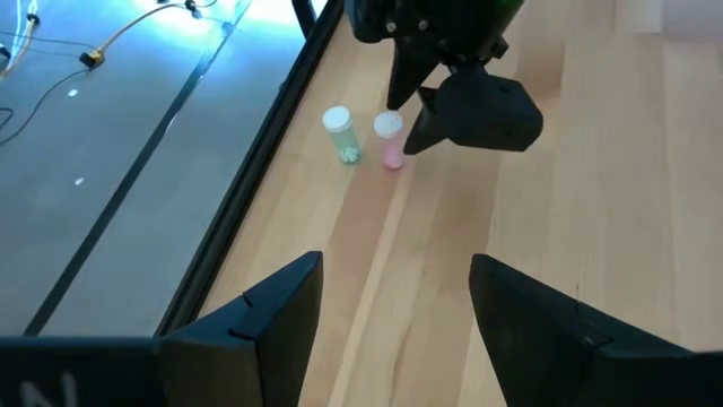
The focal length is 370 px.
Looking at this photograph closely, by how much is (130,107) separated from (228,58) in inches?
22.96

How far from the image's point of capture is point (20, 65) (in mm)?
2322

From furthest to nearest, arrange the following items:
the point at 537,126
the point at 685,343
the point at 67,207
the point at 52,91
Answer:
the point at 52,91, the point at 67,207, the point at 685,343, the point at 537,126

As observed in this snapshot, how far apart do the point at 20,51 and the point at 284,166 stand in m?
3.02

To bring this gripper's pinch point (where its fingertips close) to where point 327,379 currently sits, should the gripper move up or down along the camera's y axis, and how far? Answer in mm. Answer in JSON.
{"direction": "down", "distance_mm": 121}

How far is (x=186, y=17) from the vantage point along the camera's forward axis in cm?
220.0

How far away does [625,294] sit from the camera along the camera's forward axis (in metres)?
0.28

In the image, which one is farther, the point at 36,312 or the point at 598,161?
the point at 36,312

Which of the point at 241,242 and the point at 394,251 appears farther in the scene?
the point at 241,242

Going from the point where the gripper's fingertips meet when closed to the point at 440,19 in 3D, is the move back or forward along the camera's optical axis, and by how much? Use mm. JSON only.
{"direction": "forward", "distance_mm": 115}

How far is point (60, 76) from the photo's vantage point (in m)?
2.19

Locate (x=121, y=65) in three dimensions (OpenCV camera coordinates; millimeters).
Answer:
(-1428, -835, 2124)

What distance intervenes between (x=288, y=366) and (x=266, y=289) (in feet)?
0.06

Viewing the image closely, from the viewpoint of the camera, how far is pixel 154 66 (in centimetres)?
205.2

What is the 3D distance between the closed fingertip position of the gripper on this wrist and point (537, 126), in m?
0.15

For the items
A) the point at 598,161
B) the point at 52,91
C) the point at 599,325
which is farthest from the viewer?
the point at 52,91

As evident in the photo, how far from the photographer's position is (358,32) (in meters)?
0.21

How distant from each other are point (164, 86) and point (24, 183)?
2.739 ft

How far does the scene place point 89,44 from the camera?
7.331 ft

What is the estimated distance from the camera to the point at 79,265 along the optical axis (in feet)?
4.96

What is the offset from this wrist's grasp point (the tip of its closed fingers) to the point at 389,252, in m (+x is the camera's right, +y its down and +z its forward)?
(0.012, 0.023, 0.229)

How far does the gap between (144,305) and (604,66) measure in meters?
1.56

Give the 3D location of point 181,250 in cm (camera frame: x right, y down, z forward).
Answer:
(-73.0, 17.2, 144.8)

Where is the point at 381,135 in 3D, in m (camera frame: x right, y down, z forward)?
(0.015, -0.065, 0.328)

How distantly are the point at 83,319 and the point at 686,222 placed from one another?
70.61 inches

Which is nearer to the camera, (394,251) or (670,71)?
(394,251)

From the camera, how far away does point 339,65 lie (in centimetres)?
47.0
